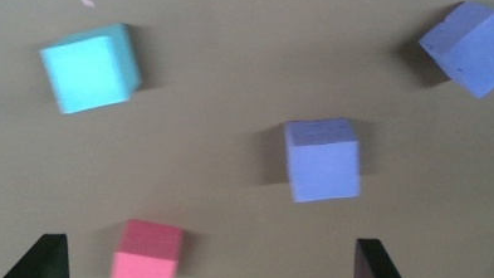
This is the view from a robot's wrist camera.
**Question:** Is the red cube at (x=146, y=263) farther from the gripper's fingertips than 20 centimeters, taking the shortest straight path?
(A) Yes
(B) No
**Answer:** A

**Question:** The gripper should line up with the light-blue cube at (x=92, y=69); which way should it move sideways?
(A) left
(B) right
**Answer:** A

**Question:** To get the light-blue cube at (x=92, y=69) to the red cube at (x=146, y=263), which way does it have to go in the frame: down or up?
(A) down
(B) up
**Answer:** A

